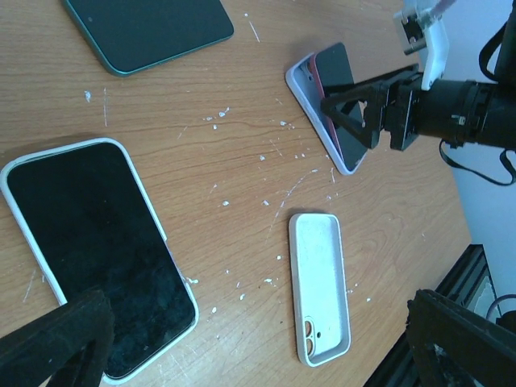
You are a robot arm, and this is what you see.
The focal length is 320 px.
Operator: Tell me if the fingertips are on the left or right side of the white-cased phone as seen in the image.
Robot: right
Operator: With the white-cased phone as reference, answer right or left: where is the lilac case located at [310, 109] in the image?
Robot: right
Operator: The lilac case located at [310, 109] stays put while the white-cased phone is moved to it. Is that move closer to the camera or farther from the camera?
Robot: farther
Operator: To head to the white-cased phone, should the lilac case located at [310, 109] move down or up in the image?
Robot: down
